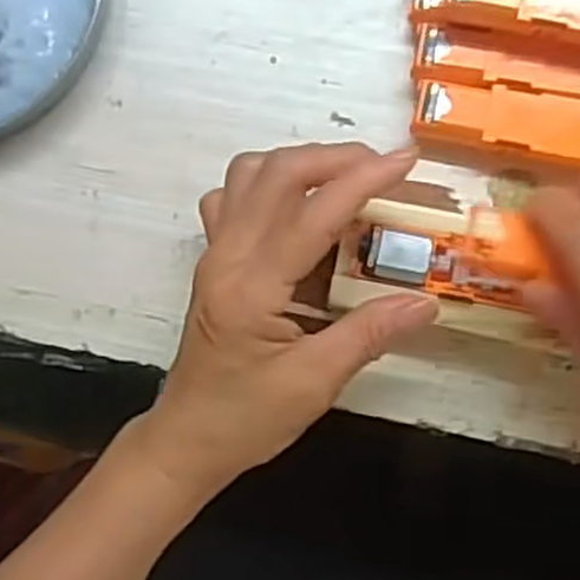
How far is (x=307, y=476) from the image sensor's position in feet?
2.710

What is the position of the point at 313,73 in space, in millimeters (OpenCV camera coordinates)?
(10, -92, 381)

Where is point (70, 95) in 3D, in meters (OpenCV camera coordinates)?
(-0.095, -0.084, 0.385)

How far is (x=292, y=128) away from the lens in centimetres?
38.1

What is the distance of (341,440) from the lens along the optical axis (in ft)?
2.726

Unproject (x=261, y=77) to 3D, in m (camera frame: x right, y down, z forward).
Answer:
(-0.012, -0.091, 0.382)

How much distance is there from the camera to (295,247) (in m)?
0.289

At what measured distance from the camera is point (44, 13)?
1.223 ft

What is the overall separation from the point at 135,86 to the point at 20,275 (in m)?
0.095

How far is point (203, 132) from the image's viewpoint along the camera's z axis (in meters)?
0.382

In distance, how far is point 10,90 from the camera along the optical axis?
38.1 centimetres

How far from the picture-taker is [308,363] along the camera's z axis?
300 mm

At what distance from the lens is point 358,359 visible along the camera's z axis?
0.309 meters
